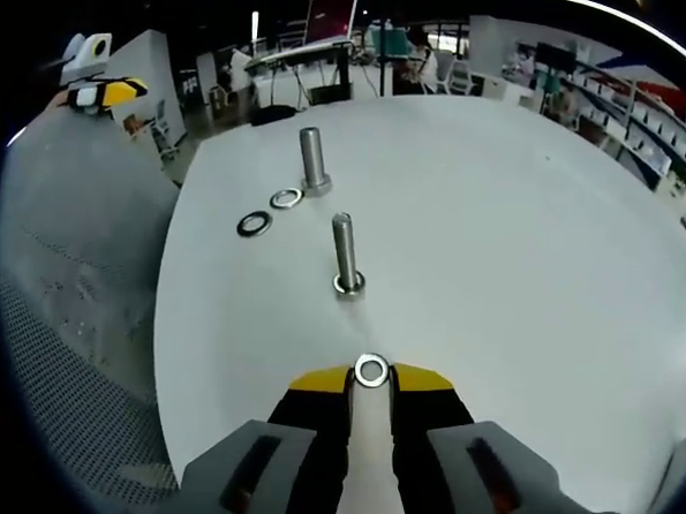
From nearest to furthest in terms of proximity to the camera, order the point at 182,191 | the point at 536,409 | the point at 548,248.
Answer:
the point at 536,409
the point at 548,248
the point at 182,191

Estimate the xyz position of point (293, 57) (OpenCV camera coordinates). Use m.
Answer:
(-0.142, -0.517, 0.464)

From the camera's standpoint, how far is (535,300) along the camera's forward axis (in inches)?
5.28

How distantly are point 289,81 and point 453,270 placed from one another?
6.886 ft

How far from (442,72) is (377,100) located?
91.40 inches

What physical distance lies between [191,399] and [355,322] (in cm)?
12.0

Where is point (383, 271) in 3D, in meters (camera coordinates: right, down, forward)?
(0.028, 0.010, 0.168)

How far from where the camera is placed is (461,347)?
0.123 meters

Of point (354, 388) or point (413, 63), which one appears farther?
point (413, 63)

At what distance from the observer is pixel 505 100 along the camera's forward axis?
7.321 feet

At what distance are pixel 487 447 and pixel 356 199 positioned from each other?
0.217 metres

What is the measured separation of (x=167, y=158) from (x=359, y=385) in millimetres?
4632

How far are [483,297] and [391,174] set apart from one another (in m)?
0.171

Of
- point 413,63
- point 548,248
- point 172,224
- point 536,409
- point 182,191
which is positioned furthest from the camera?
point 413,63

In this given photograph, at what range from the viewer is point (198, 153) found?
0.424m

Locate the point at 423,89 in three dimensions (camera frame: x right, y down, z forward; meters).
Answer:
(0.782, -1.720, 1.954)

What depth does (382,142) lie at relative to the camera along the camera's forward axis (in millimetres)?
330

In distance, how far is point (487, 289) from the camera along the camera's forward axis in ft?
0.481

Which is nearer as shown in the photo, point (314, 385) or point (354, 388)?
point (314, 385)

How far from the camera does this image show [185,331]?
0.147 meters

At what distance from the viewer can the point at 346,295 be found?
0.503 ft

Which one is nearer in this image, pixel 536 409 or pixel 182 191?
pixel 536 409

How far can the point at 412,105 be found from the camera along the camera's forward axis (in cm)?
50.8
